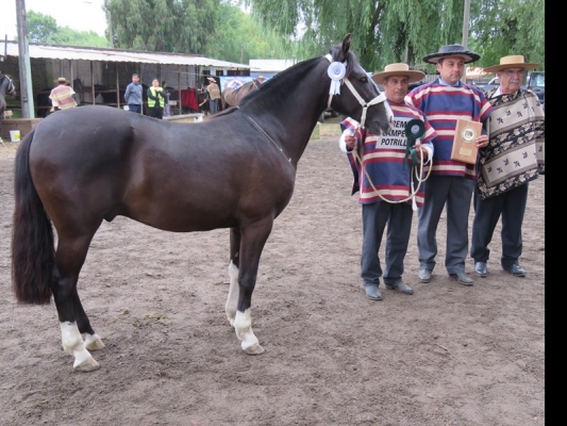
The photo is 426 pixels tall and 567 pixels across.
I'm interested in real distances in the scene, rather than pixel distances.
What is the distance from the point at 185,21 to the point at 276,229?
1412 inches

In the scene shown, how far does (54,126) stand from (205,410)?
183 centimetres

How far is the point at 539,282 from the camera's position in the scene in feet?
16.3

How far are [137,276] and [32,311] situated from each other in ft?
3.42

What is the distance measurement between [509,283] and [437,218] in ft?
2.98

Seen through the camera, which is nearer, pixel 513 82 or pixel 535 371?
pixel 535 371

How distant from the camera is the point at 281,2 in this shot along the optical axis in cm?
1681

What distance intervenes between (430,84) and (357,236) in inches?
88.2

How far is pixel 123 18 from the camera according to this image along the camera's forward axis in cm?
3767

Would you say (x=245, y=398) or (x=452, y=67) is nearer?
(x=245, y=398)

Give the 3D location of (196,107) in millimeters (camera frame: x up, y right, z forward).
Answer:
(5383, -4438, 26110)

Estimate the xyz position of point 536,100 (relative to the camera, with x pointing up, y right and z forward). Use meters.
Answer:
(1.06, 2.39, 4.99)

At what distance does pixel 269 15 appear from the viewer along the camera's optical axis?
1723 cm

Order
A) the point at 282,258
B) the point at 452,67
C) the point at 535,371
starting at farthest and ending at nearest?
the point at 282,258
the point at 452,67
the point at 535,371

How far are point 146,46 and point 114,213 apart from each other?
127ft

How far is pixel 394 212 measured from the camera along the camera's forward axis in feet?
15.0

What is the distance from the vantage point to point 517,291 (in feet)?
15.5

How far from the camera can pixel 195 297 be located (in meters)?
4.40

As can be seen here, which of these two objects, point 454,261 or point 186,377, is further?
point 454,261

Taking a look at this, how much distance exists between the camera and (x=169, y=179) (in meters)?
3.16

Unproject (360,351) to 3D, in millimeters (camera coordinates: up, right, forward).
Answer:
(-932, 513, 3493)

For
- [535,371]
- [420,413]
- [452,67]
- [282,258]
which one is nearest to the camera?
[420,413]

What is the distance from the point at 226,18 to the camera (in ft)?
172
